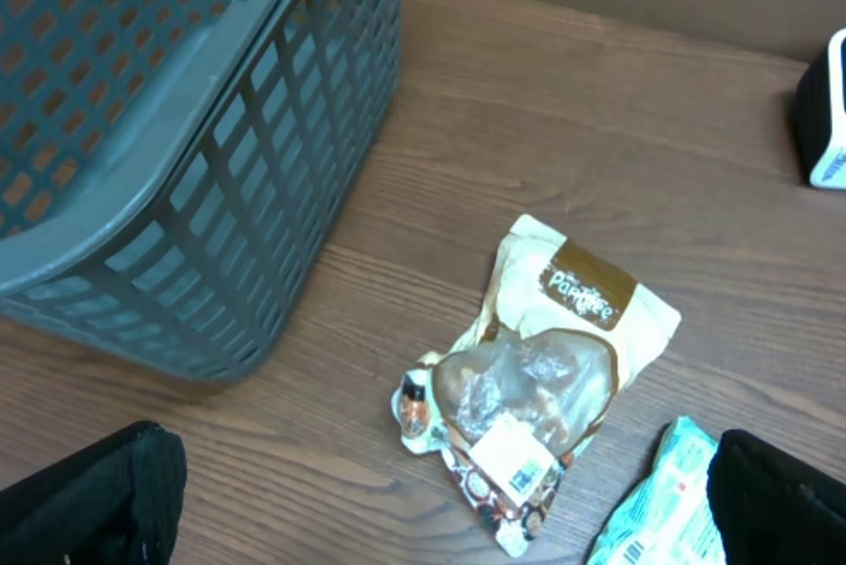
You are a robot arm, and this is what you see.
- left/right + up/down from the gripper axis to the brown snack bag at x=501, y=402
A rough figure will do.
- right: 42 millimetres and down: 189 millimetres
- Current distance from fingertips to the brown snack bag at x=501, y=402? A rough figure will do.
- 304 millimetres
